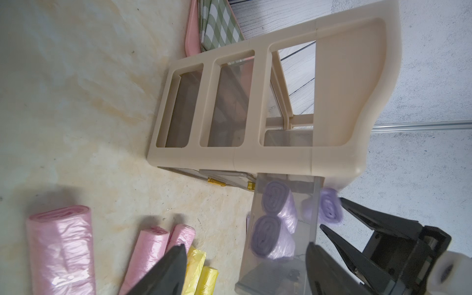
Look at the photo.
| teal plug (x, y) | no teal plug visible |
